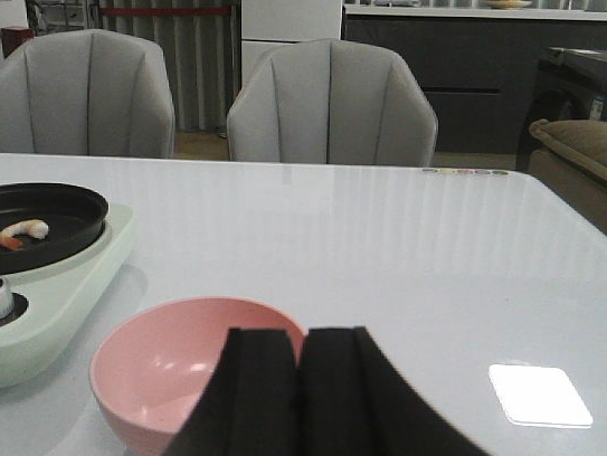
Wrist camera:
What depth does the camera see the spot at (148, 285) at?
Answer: About 527 millimetres.
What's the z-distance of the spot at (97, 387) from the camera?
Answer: Depth: 305 millimetres.
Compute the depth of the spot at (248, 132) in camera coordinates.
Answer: Its depth is about 1243 millimetres.
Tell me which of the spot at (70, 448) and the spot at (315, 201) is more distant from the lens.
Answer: The spot at (315, 201) is farther.
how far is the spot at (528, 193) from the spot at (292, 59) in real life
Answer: They're about 681 millimetres apart.
